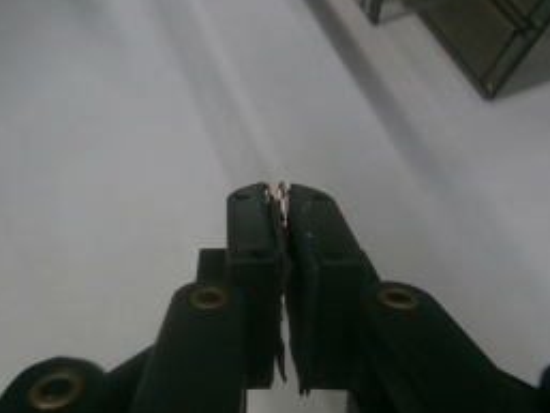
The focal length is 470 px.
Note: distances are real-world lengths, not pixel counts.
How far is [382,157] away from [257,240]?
0.409 ft

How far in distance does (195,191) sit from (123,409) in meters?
0.127

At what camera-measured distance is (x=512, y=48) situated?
7.20 inches

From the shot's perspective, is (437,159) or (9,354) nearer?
(9,354)

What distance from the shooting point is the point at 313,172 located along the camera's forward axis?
188mm

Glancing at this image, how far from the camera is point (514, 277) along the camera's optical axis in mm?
174

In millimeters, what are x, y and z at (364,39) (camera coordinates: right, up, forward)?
(41, 77, 219)

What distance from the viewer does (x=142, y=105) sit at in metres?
0.196

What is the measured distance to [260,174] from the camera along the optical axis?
186mm

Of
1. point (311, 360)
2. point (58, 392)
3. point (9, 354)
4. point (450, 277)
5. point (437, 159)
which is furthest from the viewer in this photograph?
point (437, 159)

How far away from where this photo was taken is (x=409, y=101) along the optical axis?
20.5 cm

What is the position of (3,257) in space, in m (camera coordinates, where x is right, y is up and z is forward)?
(-0.101, -0.019, 0.164)

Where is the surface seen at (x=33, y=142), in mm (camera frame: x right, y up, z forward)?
(-101, 27, 185)

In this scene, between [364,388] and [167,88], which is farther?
[167,88]

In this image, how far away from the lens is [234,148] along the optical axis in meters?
0.190

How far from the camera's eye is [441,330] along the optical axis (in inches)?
2.50

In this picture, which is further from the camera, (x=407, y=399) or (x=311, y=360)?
(x=311, y=360)

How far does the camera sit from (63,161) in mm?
183

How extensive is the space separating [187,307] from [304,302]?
0.071ft

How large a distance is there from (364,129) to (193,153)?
7.2 centimetres

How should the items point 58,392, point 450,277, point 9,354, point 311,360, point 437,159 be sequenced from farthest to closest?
1. point 437,159
2. point 450,277
3. point 9,354
4. point 311,360
5. point 58,392

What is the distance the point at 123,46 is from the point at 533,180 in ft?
0.604

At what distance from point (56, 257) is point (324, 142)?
0.114m
